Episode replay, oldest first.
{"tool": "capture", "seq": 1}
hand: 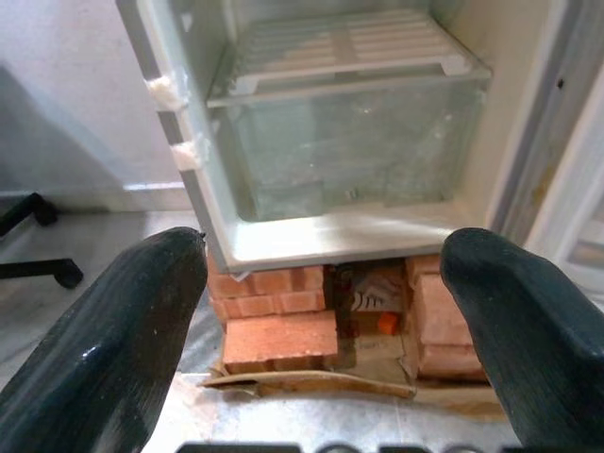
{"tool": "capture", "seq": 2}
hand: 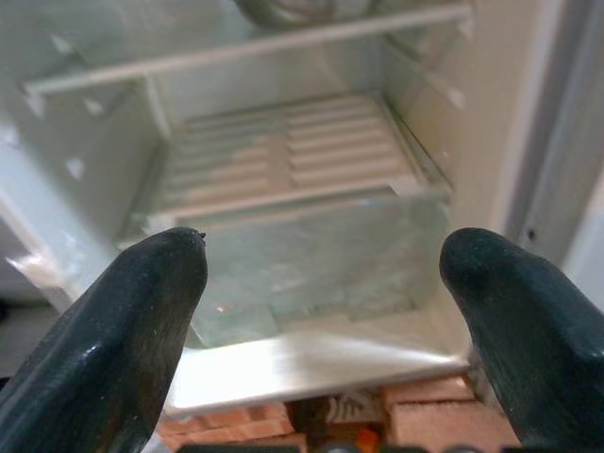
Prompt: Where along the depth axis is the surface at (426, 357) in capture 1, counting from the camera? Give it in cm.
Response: 60.1 centimetres.

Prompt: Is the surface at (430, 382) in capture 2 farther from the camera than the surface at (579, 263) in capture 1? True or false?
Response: True.

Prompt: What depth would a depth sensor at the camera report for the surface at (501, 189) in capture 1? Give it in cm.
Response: 52.2 centimetres.

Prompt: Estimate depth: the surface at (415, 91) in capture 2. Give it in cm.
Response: 47.0 centimetres.

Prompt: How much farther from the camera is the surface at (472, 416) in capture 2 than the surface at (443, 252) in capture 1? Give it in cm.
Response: 40.0 centimetres.

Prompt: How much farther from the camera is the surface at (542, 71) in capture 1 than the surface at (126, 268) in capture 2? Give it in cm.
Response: 33.7 centimetres.

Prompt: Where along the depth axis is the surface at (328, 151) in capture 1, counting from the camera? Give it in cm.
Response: 58.1 centimetres.

